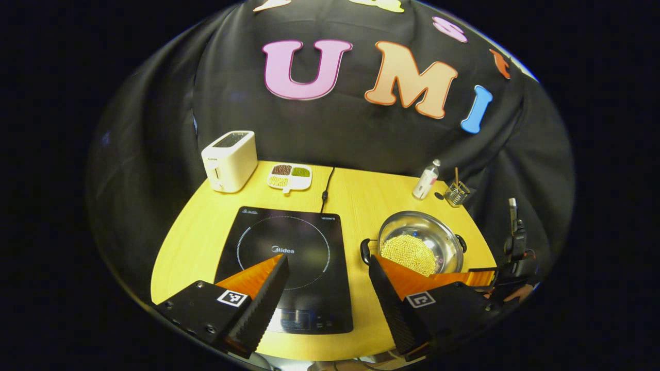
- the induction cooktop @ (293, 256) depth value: 302mm
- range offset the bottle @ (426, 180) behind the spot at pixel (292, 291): 285mm
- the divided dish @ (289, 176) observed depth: 592mm
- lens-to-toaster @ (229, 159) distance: 411mm
